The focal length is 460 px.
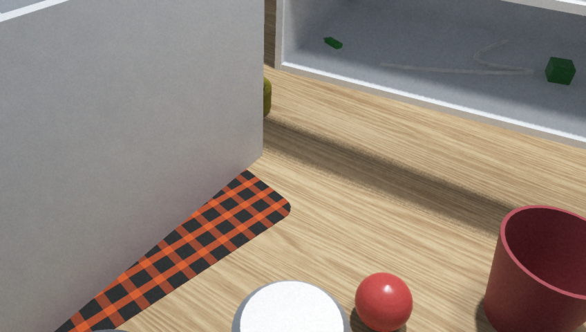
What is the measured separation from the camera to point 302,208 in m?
0.450

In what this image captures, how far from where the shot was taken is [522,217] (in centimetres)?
35.0

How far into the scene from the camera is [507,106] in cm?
59.9

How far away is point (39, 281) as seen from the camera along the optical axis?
307 mm

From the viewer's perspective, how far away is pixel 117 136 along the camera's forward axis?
317 millimetres

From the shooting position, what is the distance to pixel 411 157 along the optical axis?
0.522 metres

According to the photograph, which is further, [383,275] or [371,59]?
[371,59]

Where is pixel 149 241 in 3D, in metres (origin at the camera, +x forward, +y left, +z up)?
(0.395, 0.122, -0.064)

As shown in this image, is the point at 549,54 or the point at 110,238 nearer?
the point at 110,238

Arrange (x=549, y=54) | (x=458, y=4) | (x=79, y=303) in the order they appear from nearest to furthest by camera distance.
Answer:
1. (x=79, y=303)
2. (x=549, y=54)
3. (x=458, y=4)

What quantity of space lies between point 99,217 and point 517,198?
1.305 feet

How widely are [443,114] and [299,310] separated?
1.478 feet

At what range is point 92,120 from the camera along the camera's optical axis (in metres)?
0.294

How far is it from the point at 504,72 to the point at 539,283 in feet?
1.466

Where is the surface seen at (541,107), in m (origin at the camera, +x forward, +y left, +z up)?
(0.602, -0.322, 0.076)

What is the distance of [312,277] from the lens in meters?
0.387

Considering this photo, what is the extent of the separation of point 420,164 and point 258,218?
19.6cm
